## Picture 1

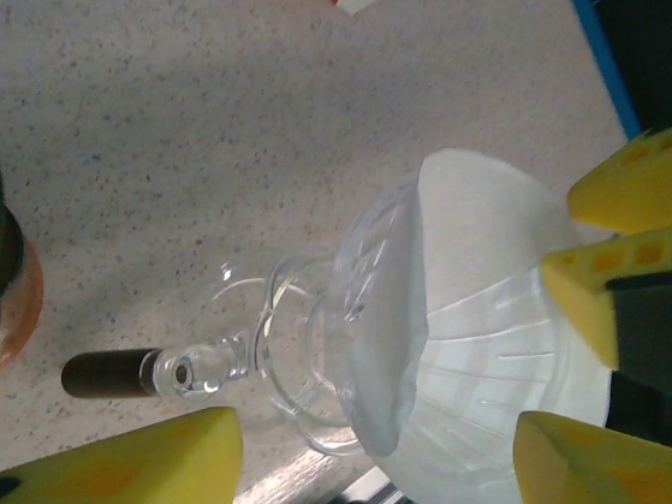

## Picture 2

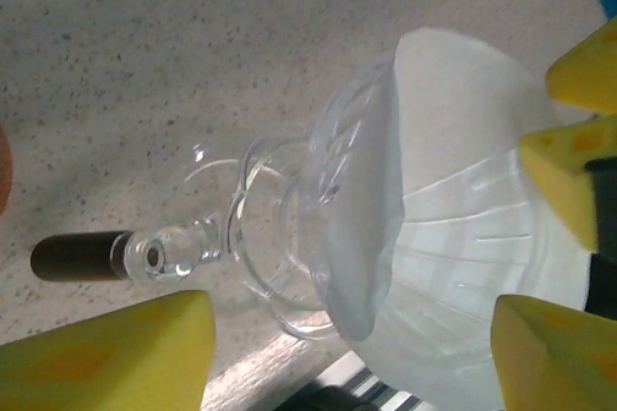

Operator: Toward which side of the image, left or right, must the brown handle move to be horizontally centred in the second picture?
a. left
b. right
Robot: b
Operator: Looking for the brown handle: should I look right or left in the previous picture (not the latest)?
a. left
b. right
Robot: a
